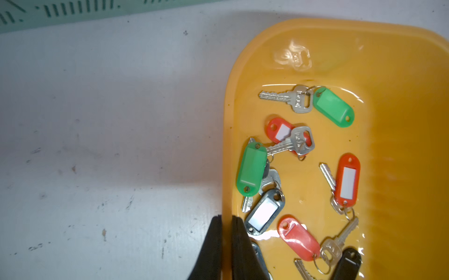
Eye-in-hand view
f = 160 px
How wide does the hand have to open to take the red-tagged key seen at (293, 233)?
0.9 inches.
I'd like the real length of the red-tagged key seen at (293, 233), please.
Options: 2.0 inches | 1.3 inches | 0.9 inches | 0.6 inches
2.0 inches
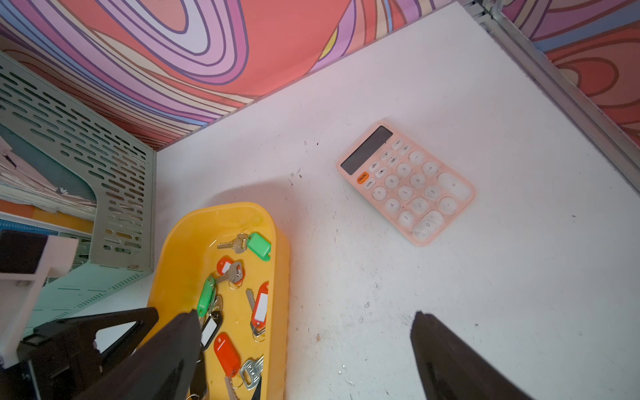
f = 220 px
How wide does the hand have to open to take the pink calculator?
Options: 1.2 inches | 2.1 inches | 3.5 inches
3.5 inches
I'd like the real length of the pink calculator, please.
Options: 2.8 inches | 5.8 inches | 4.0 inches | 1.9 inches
5.8 inches
